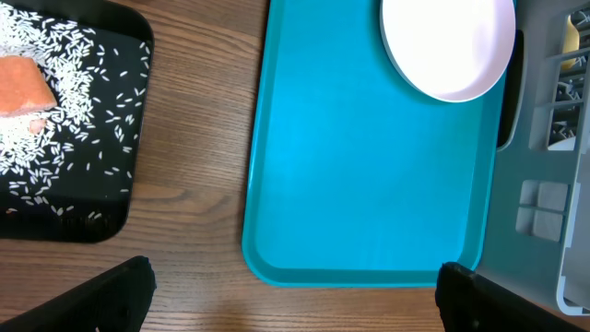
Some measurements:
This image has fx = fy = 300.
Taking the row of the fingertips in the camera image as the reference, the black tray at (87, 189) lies above it.
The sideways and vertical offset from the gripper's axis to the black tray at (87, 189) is 18.3 centimeters to the left and 6.0 centimeters down.
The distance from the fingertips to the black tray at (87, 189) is 24.6 centimeters.
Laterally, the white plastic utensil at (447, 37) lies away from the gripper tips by 18.2 centimeters to the right.
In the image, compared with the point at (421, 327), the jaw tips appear higher.
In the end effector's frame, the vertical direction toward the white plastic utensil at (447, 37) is up.
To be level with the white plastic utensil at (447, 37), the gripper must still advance 32.0 centimeters.
